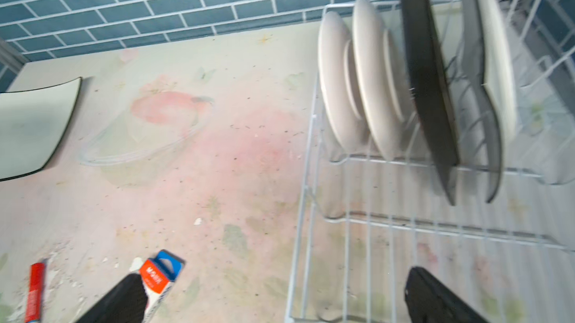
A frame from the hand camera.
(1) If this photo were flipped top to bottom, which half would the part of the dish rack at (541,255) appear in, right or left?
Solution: Right.
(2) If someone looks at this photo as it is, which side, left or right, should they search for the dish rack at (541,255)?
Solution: Right.
